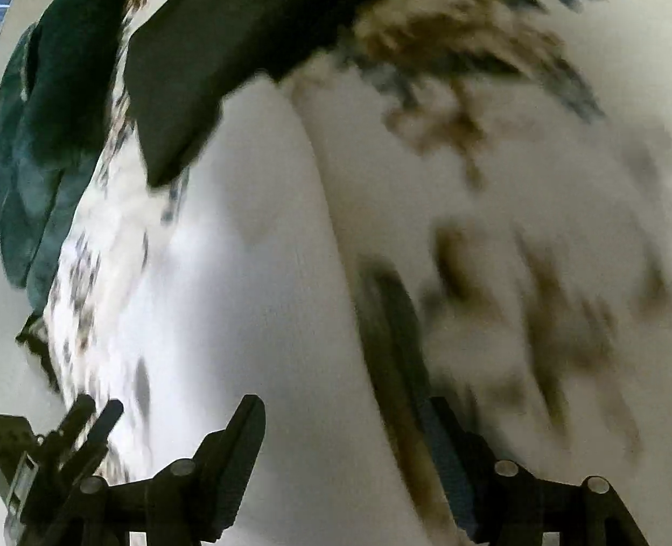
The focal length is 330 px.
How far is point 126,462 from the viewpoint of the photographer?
38.6 centimetres

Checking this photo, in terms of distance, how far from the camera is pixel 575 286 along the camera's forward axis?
0.445 feet

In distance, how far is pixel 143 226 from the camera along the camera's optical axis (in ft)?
1.11

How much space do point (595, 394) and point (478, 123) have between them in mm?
160

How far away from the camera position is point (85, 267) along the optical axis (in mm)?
474

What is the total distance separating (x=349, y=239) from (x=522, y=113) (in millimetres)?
129

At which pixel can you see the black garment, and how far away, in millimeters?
(217,48), 220 millimeters

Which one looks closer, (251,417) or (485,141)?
(251,417)

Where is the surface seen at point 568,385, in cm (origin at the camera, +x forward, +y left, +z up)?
(13.4, -12.2, -5.4)

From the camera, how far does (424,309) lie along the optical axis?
7.06 inches

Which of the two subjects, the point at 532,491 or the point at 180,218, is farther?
the point at 180,218

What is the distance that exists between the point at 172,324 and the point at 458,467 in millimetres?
289

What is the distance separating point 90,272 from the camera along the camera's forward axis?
18.03 inches

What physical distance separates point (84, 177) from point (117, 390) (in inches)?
16.29

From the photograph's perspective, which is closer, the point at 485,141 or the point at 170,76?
the point at 485,141

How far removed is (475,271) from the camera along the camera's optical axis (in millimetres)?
165

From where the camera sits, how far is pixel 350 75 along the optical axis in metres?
0.21

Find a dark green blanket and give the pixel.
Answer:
(39, 112)

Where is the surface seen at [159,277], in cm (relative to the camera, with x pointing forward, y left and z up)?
(30.8, 18.2, 0.0)

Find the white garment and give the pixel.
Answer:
(249,273)
